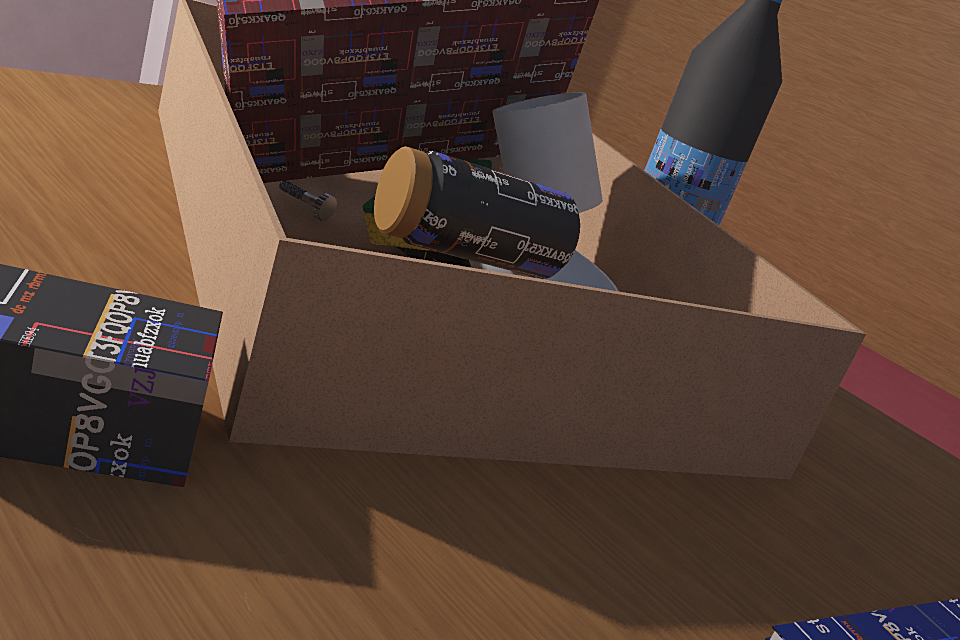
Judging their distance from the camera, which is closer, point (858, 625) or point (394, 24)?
point (858, 625)

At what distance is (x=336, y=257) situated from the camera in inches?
19.42

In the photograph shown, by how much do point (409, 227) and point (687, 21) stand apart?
3.398 m

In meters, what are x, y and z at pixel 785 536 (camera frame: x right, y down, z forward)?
(0.195, 0.138, 0.621)

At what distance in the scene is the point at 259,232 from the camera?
520mm

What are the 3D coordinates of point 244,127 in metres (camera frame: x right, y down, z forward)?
(-0.181, -0.148, 0.749)

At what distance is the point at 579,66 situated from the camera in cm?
407.5

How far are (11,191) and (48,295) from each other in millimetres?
294

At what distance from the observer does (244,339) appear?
0.521 m

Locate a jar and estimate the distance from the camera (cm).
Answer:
(476,213), 60.3 cm

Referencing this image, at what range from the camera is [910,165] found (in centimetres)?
318.0

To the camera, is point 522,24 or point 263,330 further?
point 522,24

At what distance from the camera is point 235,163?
603mm

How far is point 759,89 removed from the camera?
2.865ft

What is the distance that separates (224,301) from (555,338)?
198 mm

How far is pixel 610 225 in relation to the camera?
0.942 m

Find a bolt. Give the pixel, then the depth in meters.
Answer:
(318, 205), 0.852 meters

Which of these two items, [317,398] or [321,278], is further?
[317,398]

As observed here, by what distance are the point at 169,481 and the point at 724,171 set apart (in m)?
0.611
